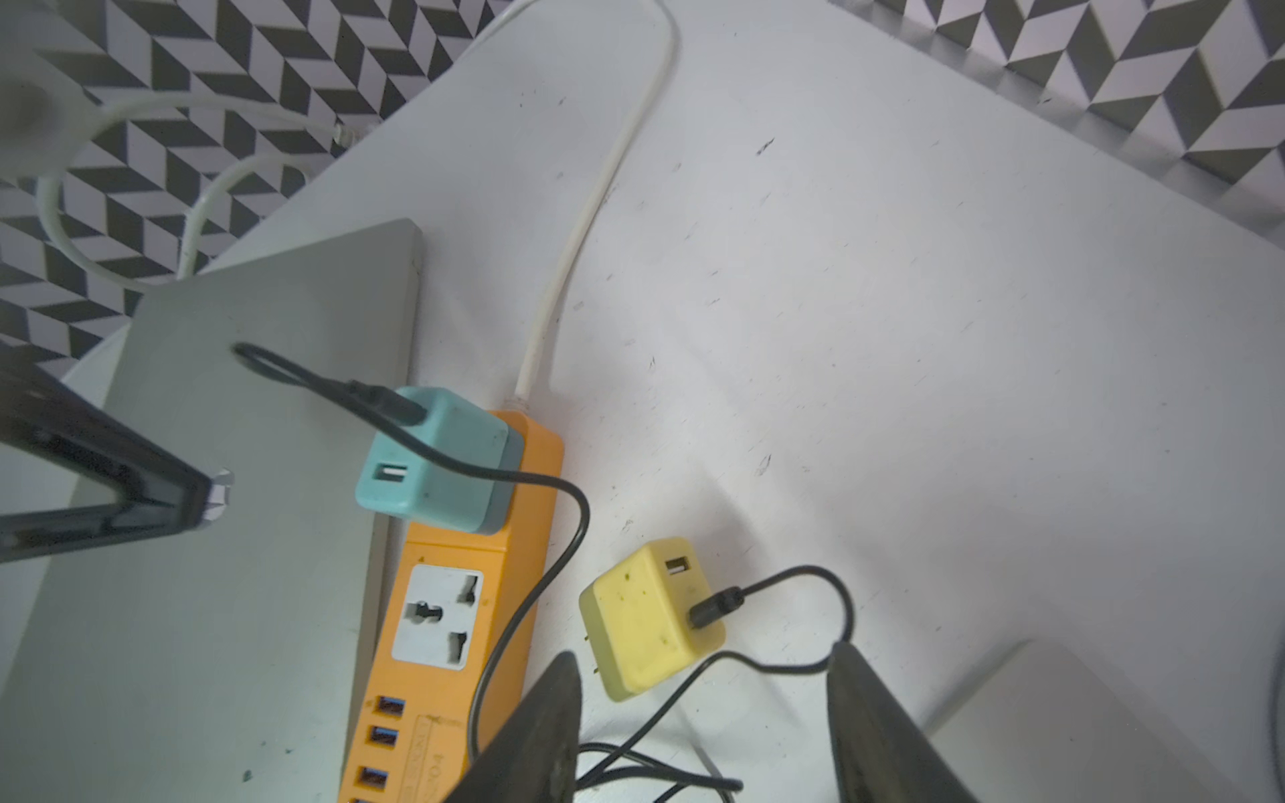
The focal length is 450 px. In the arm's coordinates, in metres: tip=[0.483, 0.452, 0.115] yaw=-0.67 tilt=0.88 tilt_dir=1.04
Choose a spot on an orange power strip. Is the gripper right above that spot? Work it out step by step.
Orange power strip: at (408, 759)
Where the gripper would land: (689, 650)
Gap right in the image ≈ -0.102 m
Gap up in the image ≈ -0.035 m
Image right, in the arm's axes = (cos(yaw), sin(yaw)) = (cos(-0.67), sin(-0.67)) = (0.784, -0.621)
Image up, in the arm's axes = (-sin(yaw), cos(yaw)) = (0.621, 0.784)
Move = gap right · image right + gap up · image up = -0.102 · (0.784, -0.621) + (-0.035) · (0.621, 0.784) = (-0.102, 0.036) m
New position = tip + move = (0.483, 0.452) + (-0.102, 0.036) = (0.381, 0.488) m
Length of the move = √((-0.102)² + 0.036²) = 0.108 m
Lined up (within 0.02 m)? 0.108 ≥ 0.02, so no
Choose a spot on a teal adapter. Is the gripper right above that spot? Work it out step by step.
Teal adapter: at (412, 489)
Where the gripper would land: (689, 650)
Gap right in the image ≈ -0.085 m
Gap up in the image ≈ 0.044 m
Image right, in the arm's axes = (cos(yaw), sin(yaw)) = (cos(-0.67), sin(-0.67)) = (0.784, -0.621)
Image up, in the arm's axes = (-sin(yaw), cos(yaw)) = (0.621, 0.784)
Move = gap right · image right + gap up · image up = -0.085 · (0.784, -0.621) + 0.044 · (0.621, 0.784) = (-0.039, 0.087) m
New position = tip + move = (0.483, 0.452) + (-0.039, 0.087) = (0.444, 0.539) m
Length of the move = √((-0.039)² + 0.087²) = 0.095 m
Lined up (within 0.02 m)? 0.095 ≥ 0.02, so no
